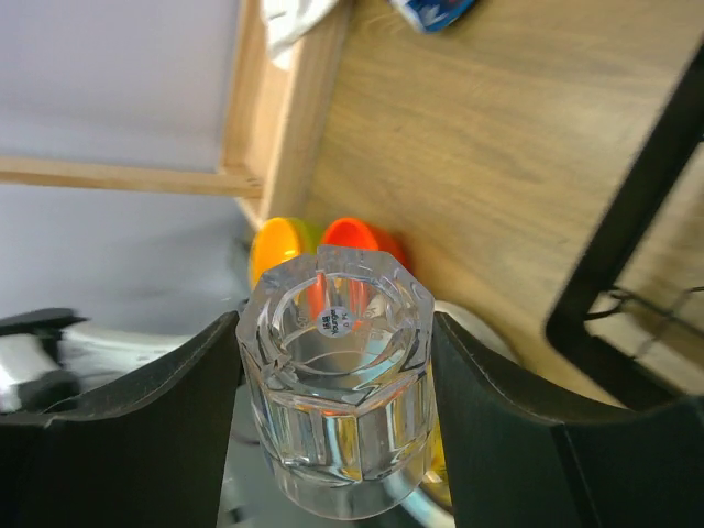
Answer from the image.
[request] Distance of the spot at pixel column 287, row 474 from the lens? [centimeters] No need to be exact.
[reply] around 15 cm
[request] Please give distance of the spot at pixel column 242, row 244 from the spot at pixel column 287, row 474. [centimeters] No need to be exact.
[reply] around 76 cm
[request] How far is the spot at pixel column 242, row 244 from me, looking through this camera? [centimeters] No need to be exact.
[reply] around 87 cm
[request] Which of the spot at pixel column 290, row 223 or the spot at pixel column 12, row 219 is the shorter distance from the camera?
[reply] the spot at pixel column 290, row 223
